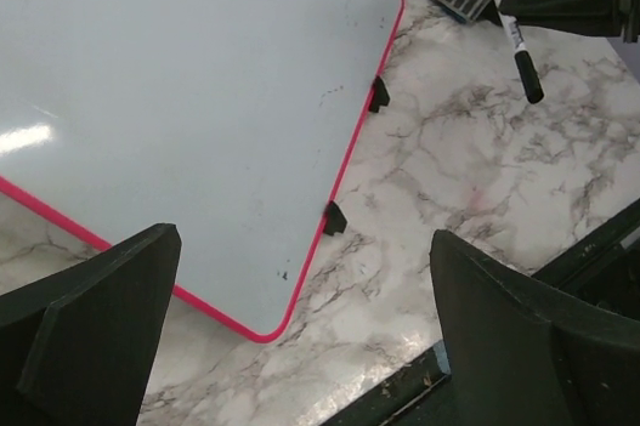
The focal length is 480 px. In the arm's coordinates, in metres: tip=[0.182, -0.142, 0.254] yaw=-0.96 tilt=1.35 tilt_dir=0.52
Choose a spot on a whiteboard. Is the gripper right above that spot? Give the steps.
Whiteboard: pixel (158, 54)
Going straight down, the gripper lands at: (191, 343)
Gap right in the picture ~ -0.056 m
Gap up in the picture ~ 0.156 m
Picture right, in the arm's axes = (cos(yaw), sin(yaw)) = (cos(-0.96), sin(-0.96)) = (0.574, -0.819)
Picture up, in the arm's axes = (-sin(yaw), cos(yaw)) = (0.819, 0.574)
Move = gap right * picture right + gap up * picture up = -0.056 * (0.574, -0.819) + 0.156 * (0.819, 0.574) = (0.096, 0.135) m
Goal = tip + move = (0.182, -0.142) + (0.096, 0.135) = (0.278, -0.007) m
Distance to move = sqrt(0.096**2 + 0.135**2) = 0.166 m
Lined up (within 0.02 m)? 0.166 >= 0.02, so no
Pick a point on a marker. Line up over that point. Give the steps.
Marker: pixel (513, 30)
Going straight down, the gripper lands at: (191, 343)
Gap right in the picture ~ 0.195 m
Gap up in the picture ~ 0.217 m
Picture right, in the arm's axes = (cos(yaw), sin(yaw)) = (cos(-0.96), sin(-0.96)) = (0.574, -0.819)
Picture up, in the arm's axes = (-sin(yaw), cos(yaw)) = (0.819, 0.574)
Move = gap right * picture right + gap up * picture up = 0.195 * (0.574, -0.819) + 0.217 * (0.819, 0.574) = (0.290, -0.035) m
Goal = tip + move = (0.182, -0.142) + (0.290, -0.035) = (0.472, -0.177) m
Distance to move = sqrt(0.290**2 + (-0.035)**2) = 0.292 m
Lined up before moving (within 0.02 m)? 0.292 >= 0.02, so no
